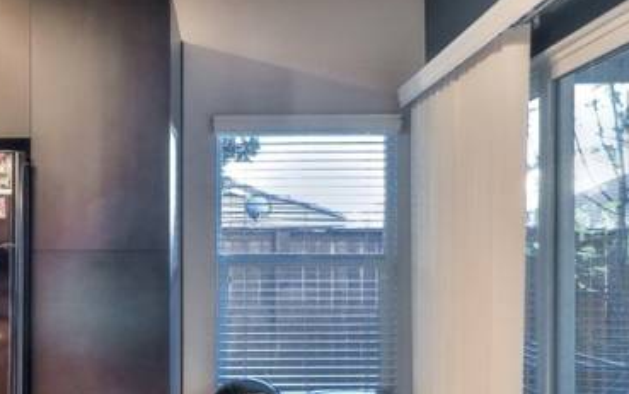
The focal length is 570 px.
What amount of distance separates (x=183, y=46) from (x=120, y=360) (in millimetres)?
1740

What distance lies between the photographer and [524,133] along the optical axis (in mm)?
2135

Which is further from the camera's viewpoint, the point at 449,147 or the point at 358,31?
the point at 358,31

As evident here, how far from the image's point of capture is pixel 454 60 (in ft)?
8.41

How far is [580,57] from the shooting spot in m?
2.16

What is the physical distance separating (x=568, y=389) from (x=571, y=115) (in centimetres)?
96

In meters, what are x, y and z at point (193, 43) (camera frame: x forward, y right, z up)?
(3.17, -0.68, 0.81)

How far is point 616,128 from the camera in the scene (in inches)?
83.7

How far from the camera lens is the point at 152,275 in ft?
7.68

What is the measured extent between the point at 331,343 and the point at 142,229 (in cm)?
128

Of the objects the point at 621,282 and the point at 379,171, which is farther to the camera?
the point at 379,171

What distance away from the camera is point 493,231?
2.22 metres

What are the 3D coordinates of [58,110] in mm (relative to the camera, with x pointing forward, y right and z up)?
(2373, -1106, 377)

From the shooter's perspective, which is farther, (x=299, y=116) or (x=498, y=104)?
(x=299, y=116)

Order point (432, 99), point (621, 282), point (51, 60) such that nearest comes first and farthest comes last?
point (621, 282) < point (51, 60) < point (432, 99)

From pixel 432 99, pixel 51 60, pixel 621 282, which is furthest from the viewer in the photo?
pixel 432 99

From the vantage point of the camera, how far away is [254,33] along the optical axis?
3.23 m

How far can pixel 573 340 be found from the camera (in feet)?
7.17

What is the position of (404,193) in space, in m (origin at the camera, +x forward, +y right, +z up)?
(3.22, 0.44, 0.00)

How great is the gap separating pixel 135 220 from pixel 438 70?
1445mm

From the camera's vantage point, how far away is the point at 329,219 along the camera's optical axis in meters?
3.16

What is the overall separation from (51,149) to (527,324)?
203cm

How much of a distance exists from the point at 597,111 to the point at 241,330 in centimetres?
182
